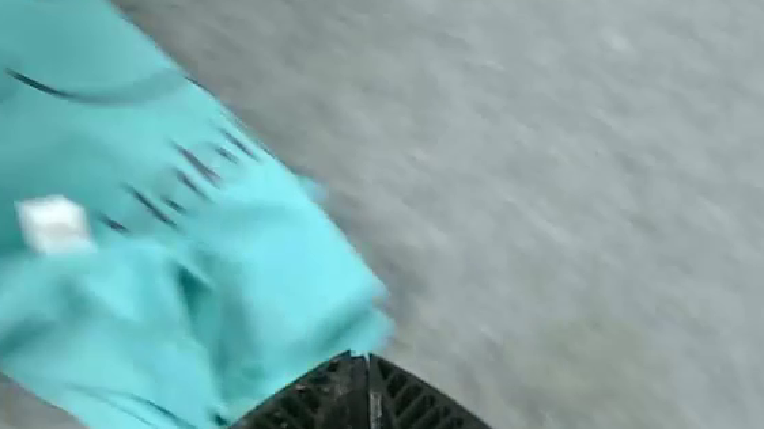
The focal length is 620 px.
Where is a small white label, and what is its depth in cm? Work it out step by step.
Position in the image: (55, 224)
Opposite edges: (50, 196), (60, 253)
Size in the image = √((60 - 50)² + (253 - 196)²) = 58 px
True size ≈ 1.8 cm
Depth = focal length · true size / size in the image = 620 · 1.8 / 58 = 19.2 cm
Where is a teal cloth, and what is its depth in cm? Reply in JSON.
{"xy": [218, 285], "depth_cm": 21.9}
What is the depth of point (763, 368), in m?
0.31
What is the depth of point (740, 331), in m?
0.30
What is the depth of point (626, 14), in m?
0.28
